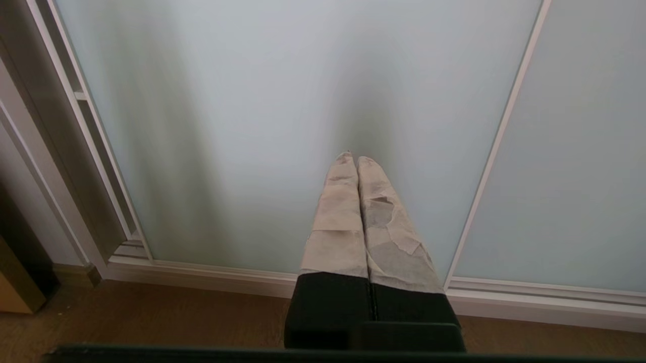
Q1. Find the depth of the bottom track @ (212, 275). (in inches) Round it. Number only.
A1. 36

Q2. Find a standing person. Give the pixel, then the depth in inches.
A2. Not in frame

